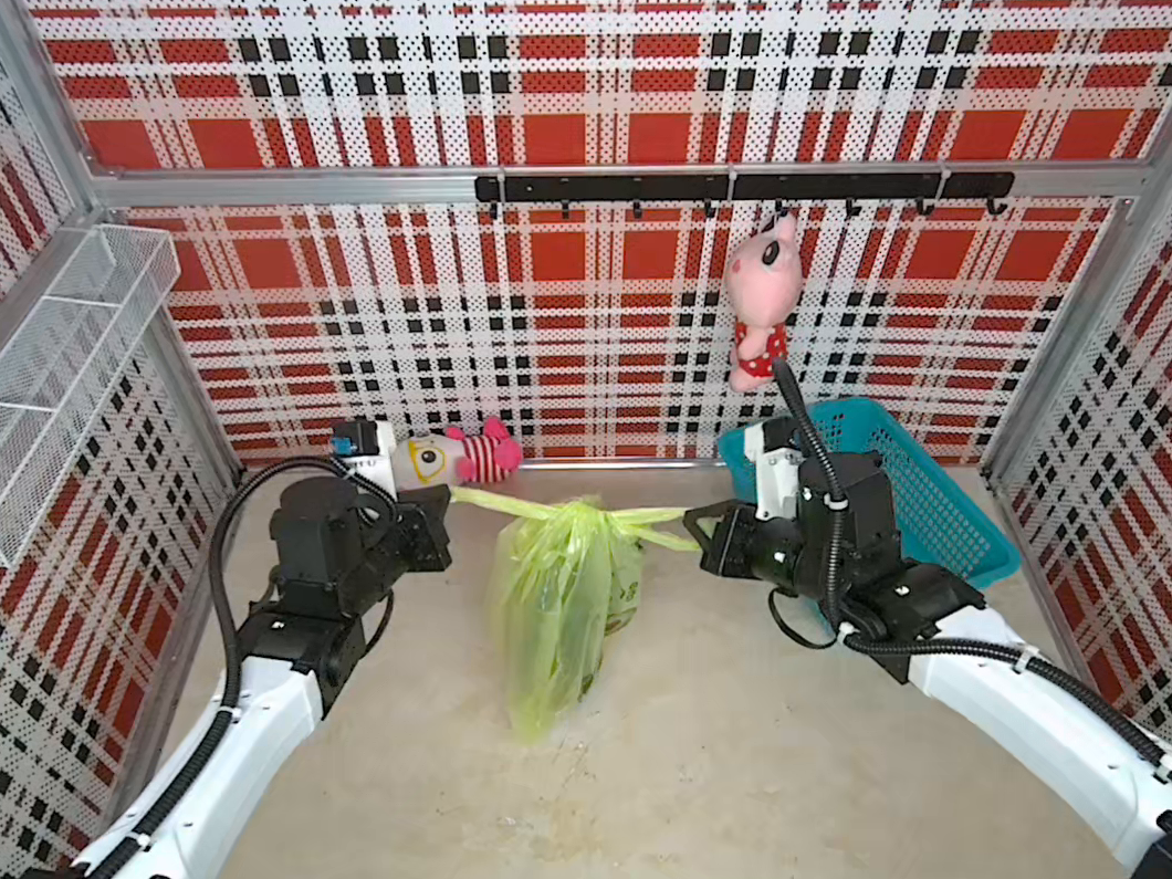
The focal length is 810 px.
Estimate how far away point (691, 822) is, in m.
0.900
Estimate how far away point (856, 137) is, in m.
0.894
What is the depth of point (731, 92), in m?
0.858
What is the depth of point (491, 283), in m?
1.047
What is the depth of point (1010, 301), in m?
1.063
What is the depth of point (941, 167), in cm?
89.8
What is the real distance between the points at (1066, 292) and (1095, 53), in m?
0.294
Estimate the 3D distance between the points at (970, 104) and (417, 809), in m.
0.971
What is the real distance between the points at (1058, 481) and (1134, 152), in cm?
41.9
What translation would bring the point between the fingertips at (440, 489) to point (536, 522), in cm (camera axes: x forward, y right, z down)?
0.6, 9.6, 3.3
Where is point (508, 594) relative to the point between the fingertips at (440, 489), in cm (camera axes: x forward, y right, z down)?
3.1, 6.5, 10.7
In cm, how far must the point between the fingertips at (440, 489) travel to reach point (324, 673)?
27.0
